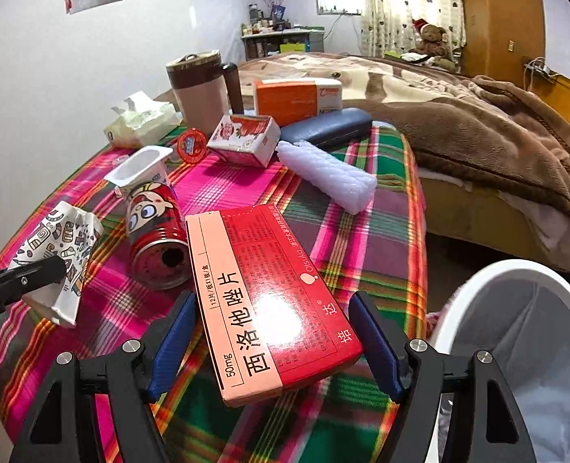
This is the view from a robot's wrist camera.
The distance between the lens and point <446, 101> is 52.9 cm.
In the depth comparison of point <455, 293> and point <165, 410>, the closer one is point <165, 410>.
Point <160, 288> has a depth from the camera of 16.7 cm.
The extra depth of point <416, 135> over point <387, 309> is 30.9 cm.
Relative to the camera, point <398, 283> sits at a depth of 16.0 cm.
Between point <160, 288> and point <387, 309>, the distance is 16.0 cm.
